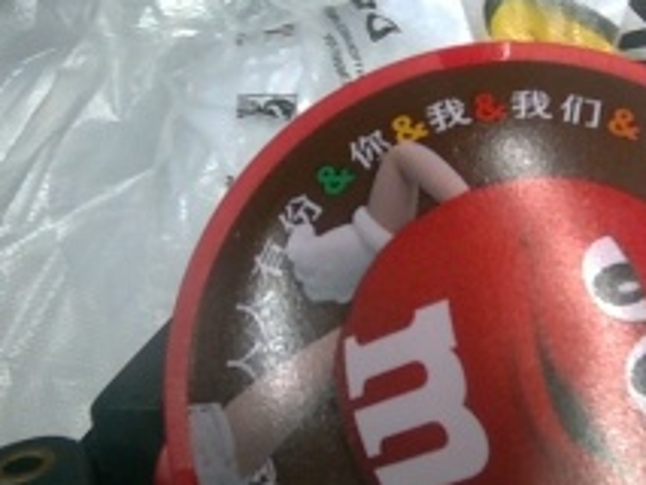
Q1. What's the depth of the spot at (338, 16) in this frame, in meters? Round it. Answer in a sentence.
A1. The spot at (338, 16) lies at roughly 0.25 m from the camera.

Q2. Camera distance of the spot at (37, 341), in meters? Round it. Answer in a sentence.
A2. The camera sees the spot at (37, 341) at a depth of 0.17 m.

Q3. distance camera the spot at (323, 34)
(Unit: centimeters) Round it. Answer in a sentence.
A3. The range from the camera to the spot at (323, 34) is 24 cm.

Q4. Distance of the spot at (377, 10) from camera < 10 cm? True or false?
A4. False

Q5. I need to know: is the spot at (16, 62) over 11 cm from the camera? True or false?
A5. True

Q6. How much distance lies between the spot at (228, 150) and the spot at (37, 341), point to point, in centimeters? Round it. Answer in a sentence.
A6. Taking depth into account, the spot at (228, 150) and the spot at (37, 341) are 9 cm apart.

